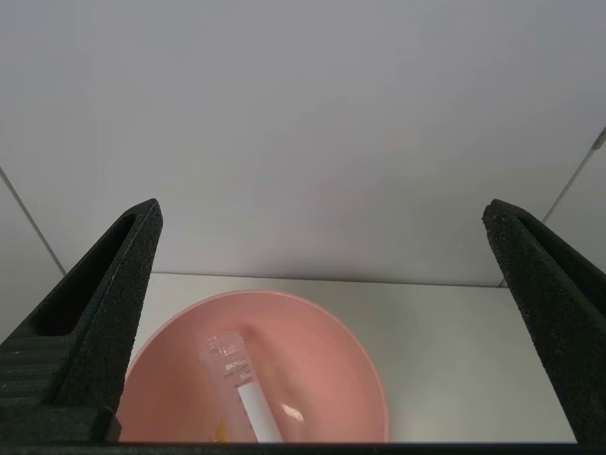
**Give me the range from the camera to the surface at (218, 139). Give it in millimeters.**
258

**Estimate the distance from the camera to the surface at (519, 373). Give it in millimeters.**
319

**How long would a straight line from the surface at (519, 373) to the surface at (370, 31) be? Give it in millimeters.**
274

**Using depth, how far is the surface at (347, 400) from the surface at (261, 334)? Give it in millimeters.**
73

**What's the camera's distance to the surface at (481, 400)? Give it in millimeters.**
305

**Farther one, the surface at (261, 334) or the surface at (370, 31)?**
surface at (261, 334)

